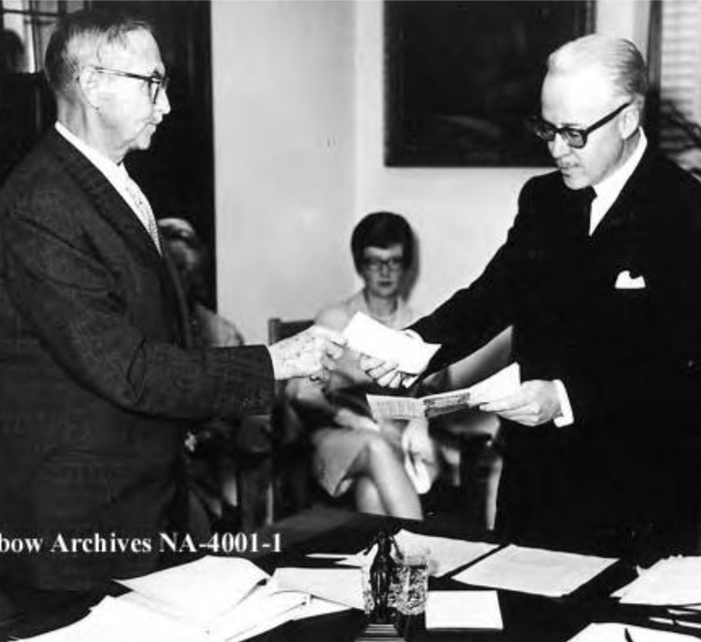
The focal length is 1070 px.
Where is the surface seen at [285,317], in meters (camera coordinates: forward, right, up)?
(4.86, -0.30, 0.02)

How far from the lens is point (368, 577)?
1.80 m

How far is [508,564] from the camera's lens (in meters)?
2.08

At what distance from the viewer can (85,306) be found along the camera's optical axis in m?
2.12

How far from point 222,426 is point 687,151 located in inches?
83.9

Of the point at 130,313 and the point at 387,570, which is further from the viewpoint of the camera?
the point at 130,313

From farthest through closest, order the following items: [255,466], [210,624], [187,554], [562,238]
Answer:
1. [255,466]
2. [562,238]
3. [187,554]
4. [210,624]

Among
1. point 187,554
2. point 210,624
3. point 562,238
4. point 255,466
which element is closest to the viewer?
point 210,624

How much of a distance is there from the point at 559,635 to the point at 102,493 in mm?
989

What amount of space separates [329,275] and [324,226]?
0.24 meters

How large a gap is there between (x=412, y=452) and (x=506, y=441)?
5.07 feet

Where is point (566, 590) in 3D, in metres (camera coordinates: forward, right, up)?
(1.92, 0.39, -0.48)

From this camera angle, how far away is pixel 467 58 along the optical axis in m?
4.79

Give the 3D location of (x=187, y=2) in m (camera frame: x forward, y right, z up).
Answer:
(4.12, -0.63, 1.23)

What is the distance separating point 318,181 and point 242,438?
4.53 feet

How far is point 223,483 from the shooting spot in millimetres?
4277

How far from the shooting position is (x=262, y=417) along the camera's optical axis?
4.29 metres

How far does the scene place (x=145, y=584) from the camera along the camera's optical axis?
191 centimetres

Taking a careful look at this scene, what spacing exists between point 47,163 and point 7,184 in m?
0.09

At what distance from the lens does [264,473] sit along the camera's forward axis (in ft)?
14.3

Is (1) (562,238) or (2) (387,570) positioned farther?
(1) (562,238)

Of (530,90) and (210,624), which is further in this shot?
(530,90)

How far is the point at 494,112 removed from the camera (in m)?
4.74
